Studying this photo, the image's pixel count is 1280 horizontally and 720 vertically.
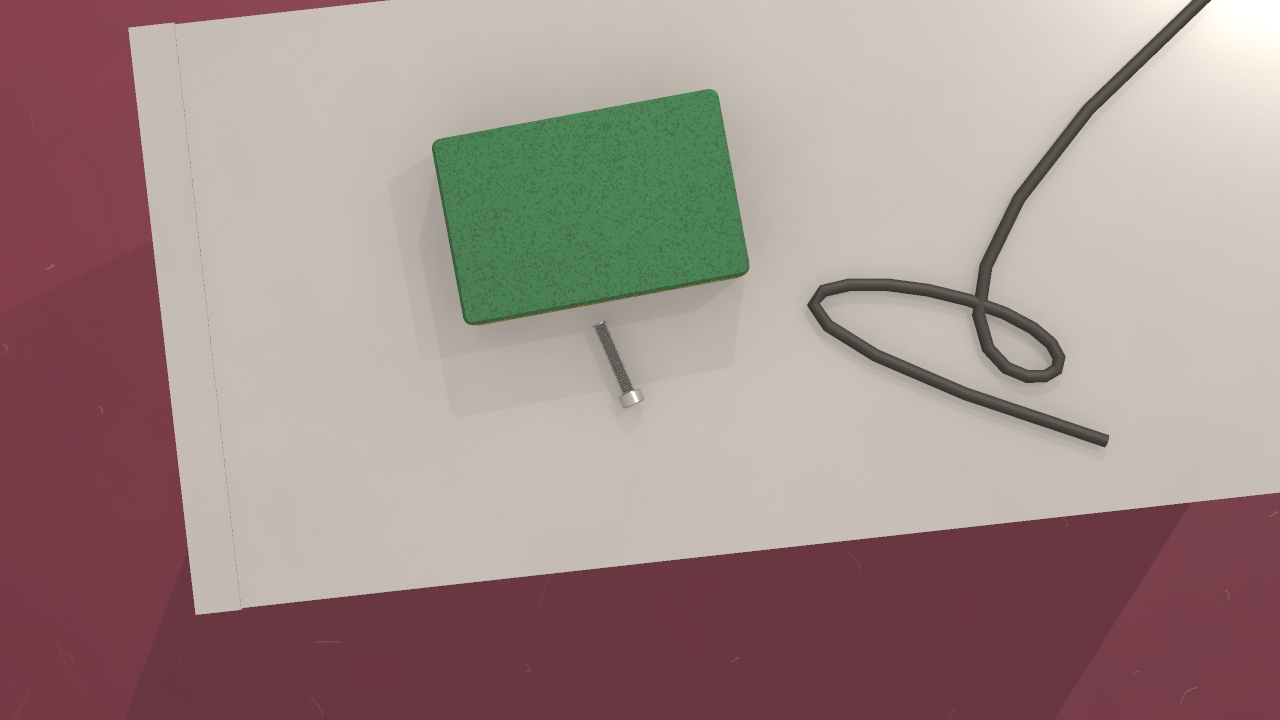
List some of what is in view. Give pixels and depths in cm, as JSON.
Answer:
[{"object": "sponge", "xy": [590, 207], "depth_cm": 59.9}]

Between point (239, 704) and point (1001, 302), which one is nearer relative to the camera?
point (1001, 302)

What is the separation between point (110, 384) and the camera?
1.04m

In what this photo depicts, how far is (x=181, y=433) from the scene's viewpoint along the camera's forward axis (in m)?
0.62

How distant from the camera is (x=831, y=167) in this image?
0.62 meters

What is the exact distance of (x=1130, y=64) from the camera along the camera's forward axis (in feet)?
2.03

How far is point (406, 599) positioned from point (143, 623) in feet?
0.48

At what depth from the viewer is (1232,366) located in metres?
0.62

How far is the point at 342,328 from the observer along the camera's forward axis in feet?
2.05

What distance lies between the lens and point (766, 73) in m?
0.62

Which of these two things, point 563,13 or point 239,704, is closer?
point 563,13

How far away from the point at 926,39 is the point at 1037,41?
36 mm

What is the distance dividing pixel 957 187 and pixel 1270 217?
0.10m

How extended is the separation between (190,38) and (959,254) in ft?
0.86

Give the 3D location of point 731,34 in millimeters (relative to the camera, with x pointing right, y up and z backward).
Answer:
(30, 107, -622)

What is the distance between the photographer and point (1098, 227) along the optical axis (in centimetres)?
62.3

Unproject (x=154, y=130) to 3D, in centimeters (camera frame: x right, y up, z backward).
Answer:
(-15.9, 7.5, -62.2)
